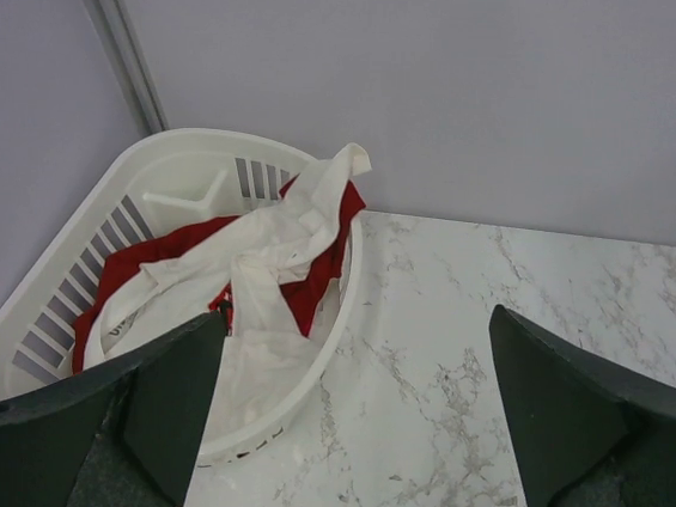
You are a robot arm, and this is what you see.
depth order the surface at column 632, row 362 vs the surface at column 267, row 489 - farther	the surface at column 632, row 362
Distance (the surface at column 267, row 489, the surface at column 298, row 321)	19.7 centimetres
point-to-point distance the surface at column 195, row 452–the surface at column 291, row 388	35.1 centimetres
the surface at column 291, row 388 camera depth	46.7 centimetres
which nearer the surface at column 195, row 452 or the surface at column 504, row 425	the surface at column 195, row 452
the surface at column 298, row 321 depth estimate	59.9 centimetres
